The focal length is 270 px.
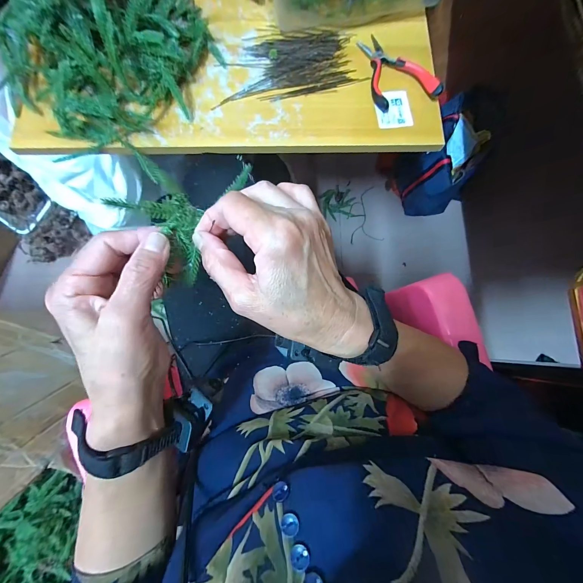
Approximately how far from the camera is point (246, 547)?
0.17 meters

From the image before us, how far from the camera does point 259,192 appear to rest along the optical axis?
0.19 meters

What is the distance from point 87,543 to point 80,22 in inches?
21.37

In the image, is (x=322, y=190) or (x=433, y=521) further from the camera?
(x=322, y=190)

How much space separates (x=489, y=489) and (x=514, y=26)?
3.394 ft

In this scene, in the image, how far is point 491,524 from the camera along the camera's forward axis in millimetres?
149

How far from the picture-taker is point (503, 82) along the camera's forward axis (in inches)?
29.32

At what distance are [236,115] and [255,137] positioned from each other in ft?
0.14

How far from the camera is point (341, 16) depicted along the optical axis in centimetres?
41.7

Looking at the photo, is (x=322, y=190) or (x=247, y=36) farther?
(x=322, y=190)

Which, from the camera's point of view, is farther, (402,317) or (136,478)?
(402,317)

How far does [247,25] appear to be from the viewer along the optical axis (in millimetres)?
413

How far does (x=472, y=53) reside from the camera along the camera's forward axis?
0.79 m

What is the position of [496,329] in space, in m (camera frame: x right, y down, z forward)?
(0.668, 0.124, 0.889)

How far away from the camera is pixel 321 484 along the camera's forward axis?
198mm

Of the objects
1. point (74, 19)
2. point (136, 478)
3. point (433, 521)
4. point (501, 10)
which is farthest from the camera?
point (501, 10)

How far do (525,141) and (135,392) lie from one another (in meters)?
1.01

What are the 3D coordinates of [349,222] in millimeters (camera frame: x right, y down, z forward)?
(190, -227, 894)

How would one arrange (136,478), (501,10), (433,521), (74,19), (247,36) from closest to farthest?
(433,521) → (136,478) → (74,19) → (247,36) → (501,10)

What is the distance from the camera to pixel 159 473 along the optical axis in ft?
0.74

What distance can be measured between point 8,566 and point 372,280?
1.09 m

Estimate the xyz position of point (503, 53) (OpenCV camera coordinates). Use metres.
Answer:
(0.562, -0.633, 0.724)

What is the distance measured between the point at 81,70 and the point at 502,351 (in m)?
1.19
